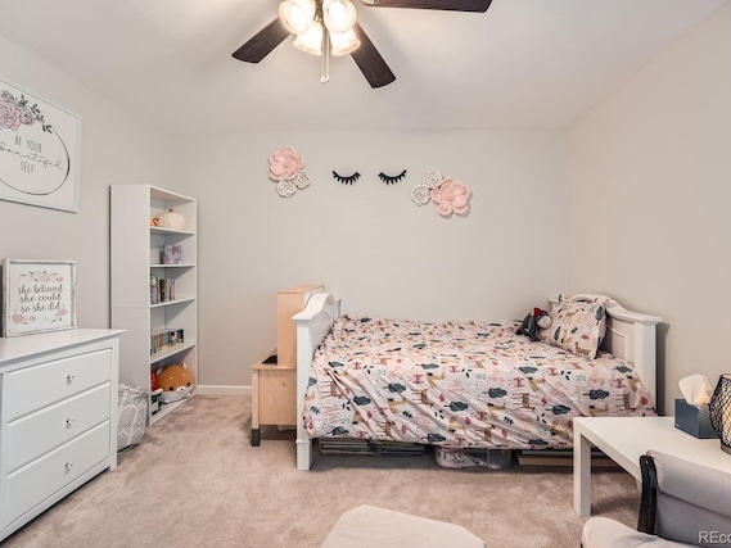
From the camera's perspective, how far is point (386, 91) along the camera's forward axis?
236cm

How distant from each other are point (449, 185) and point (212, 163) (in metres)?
2.15

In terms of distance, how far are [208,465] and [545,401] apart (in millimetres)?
1906

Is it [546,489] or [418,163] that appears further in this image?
[418,163]

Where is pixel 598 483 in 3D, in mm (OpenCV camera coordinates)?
(1223, 1100, 1790)

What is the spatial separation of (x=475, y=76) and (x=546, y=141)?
1229mm

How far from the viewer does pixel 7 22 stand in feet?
5.67

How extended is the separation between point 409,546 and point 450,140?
2922mm

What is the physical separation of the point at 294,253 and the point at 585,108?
2.60 m

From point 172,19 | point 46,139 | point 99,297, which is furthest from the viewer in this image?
point 99,297

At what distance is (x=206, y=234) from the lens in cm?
316

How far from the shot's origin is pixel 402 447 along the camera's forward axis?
2027mm

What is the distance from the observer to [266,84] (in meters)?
2.28

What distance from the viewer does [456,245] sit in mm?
3055

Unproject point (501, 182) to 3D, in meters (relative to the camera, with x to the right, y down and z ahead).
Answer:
(1.21, -0.81, 3.02)

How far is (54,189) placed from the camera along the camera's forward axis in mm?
2072

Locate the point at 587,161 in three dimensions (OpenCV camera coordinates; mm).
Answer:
(1744, -887, 2671)

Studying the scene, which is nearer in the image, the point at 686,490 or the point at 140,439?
the point at 686,490

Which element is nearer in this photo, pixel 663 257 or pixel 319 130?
pixel 663 257

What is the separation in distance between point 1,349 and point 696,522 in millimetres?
2576

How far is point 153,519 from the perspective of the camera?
5.10ft

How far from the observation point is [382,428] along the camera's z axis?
6.06 ft

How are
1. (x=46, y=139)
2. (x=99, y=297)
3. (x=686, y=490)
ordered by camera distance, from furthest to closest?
(x=99, y=297) > (x=46, y=139) > (x=686, y=490)
